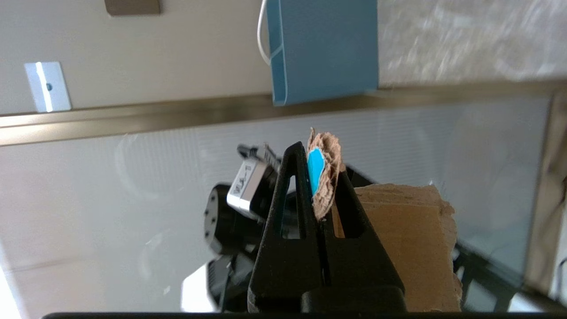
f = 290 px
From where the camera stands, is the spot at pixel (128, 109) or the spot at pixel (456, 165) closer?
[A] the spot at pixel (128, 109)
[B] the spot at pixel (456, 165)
[A] the spot at pixel (128, 109)
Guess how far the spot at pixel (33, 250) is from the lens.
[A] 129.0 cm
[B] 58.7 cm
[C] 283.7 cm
[B] 58.7 cm
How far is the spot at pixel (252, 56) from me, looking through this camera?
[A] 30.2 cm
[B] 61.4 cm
[B] 61.4 cm
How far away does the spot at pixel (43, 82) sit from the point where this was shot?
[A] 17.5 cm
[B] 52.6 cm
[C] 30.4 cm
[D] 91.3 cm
[B] 52.6 cm
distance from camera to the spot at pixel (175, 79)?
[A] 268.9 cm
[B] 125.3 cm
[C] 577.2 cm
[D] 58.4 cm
[D] 58.4 cm
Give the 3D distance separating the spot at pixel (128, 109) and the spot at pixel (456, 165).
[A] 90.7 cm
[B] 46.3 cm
[A] 90.7 cm
